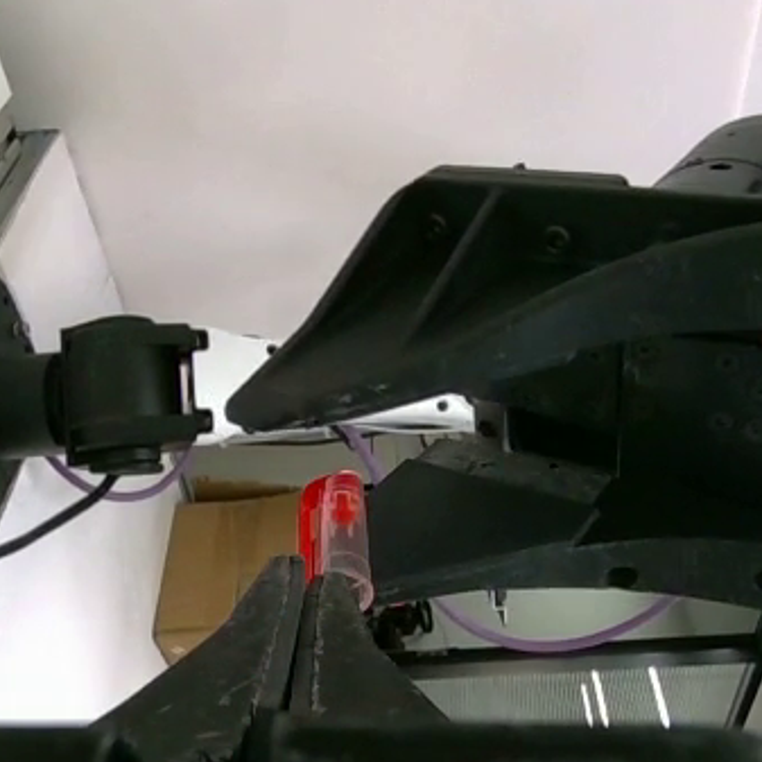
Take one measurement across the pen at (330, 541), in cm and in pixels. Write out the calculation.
Physical span ≈ 1.3 cm
Edge pixels: (298, 544), (366, 539)
Apparent span = sqrt((366 - 298)^2 + (544 - 539)^2) = 68 px
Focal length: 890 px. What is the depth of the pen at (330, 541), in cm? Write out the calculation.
Depth = focal length * physical span / apparent span = 890 * 1.3 / 68 = 17.0 cm
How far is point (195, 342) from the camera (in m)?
0.500
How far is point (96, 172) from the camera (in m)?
0.744
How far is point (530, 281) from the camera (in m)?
0.186
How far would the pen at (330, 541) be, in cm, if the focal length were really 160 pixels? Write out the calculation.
Depth = focal length * physical span / apparent span = 160 * 1.3 / 68 = 3.1 cm
